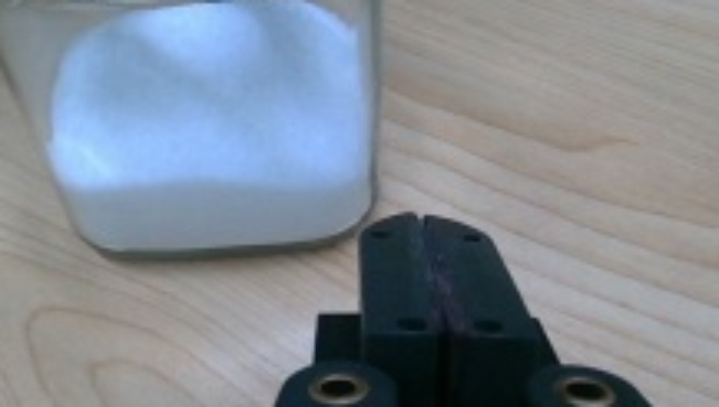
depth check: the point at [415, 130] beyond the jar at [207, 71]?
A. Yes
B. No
A. Yes

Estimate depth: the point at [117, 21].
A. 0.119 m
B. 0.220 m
A. 0.119 m

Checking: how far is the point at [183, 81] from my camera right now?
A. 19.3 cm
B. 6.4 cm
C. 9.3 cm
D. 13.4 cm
D. 13.4 cm

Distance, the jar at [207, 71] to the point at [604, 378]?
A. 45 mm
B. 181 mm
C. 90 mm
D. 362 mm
C. 90 mm

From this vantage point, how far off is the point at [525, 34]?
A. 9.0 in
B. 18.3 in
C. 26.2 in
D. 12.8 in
A. 9.0 in

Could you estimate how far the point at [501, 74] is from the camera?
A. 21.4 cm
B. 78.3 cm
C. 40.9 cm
A. 21.4 cm

